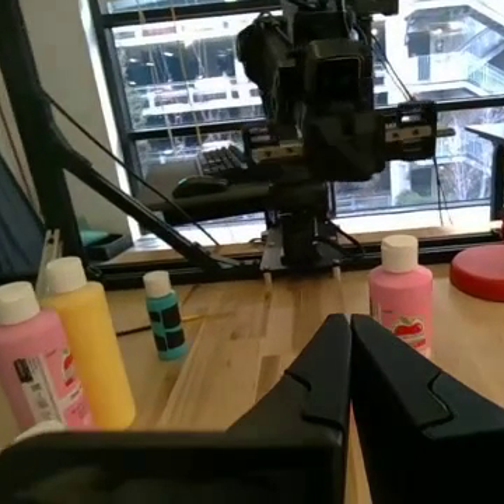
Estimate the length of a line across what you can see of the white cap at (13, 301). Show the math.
Real size ≈ 2.8 cm
Endpoints: (8, 285), (20, 322)
Apparent size = √((20 - 8)² + (322 - 285)²) = 39 px
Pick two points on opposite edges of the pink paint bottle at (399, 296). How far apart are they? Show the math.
Real size ≈ 4.6 cm
Endpoints: (370, 297), (432, 295)
Apparent size = √((432 - 370)² + (297 - 295)²) = 62 px
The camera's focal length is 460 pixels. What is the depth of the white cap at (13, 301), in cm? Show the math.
Distance = focal length · real size / apparent size = 460 · 2.8 / 39 = 33.0 cm
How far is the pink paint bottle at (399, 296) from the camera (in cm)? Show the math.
Distance = focal length · real size / apparent size = 460 · 4.6 / 62 = 34.1 cm
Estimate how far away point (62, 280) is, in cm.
36.4
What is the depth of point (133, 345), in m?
0.556
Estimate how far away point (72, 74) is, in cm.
318.6
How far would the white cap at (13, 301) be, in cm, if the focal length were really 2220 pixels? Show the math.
Distance = focal length · real size / apparent size = 2220 · 2.8 / 39 = 159.4 cm
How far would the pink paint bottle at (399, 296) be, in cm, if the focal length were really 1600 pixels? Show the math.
Distance = focal length · real size / apparent size = 1600 · 4.6 / 62 = 118.7 cm
